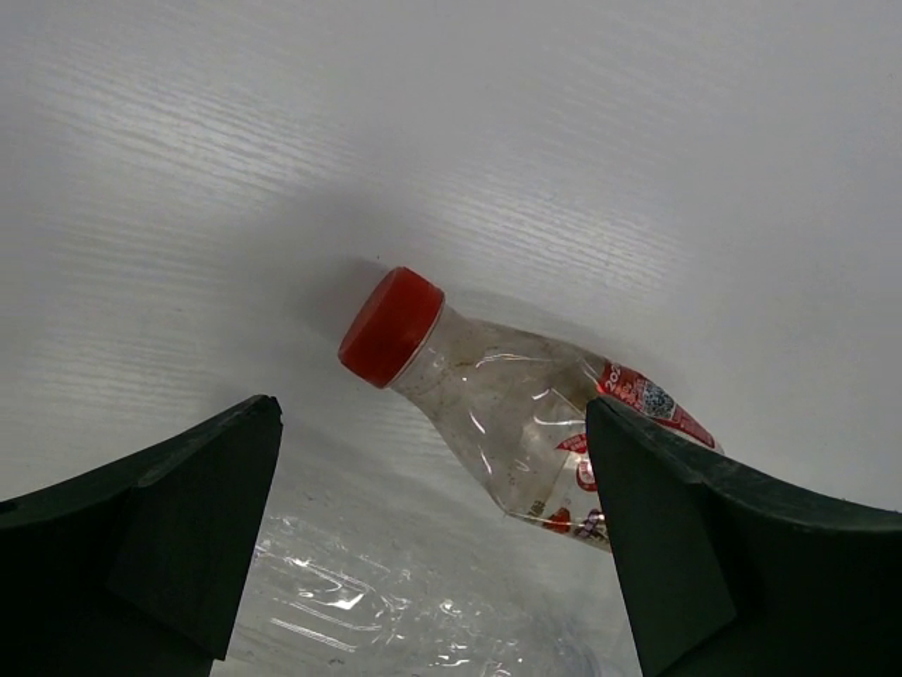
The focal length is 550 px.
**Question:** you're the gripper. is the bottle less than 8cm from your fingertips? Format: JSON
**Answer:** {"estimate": true}

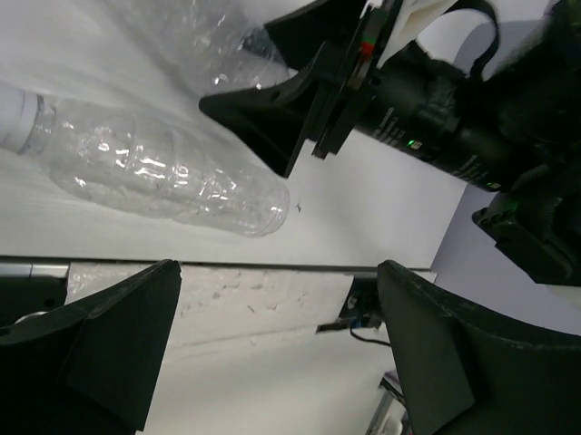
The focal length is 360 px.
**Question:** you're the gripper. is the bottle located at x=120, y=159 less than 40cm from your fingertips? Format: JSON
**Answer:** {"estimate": true}

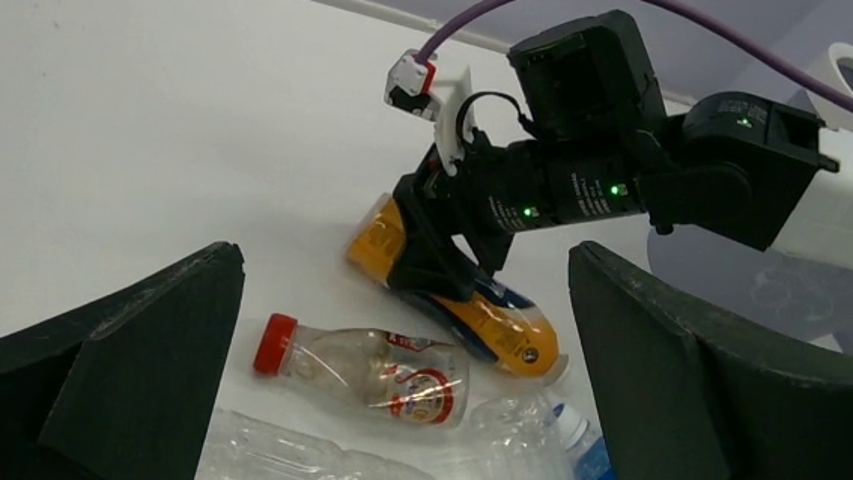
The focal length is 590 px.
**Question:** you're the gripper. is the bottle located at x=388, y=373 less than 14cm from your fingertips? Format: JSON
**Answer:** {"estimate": false}

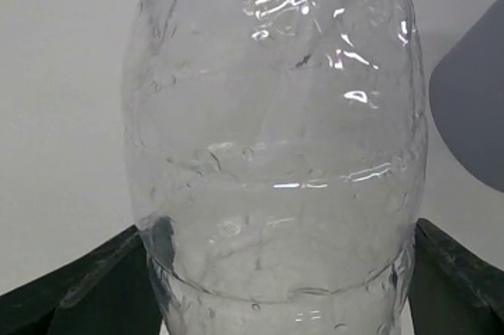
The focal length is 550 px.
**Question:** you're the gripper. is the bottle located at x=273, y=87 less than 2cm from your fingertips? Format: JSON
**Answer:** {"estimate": false}

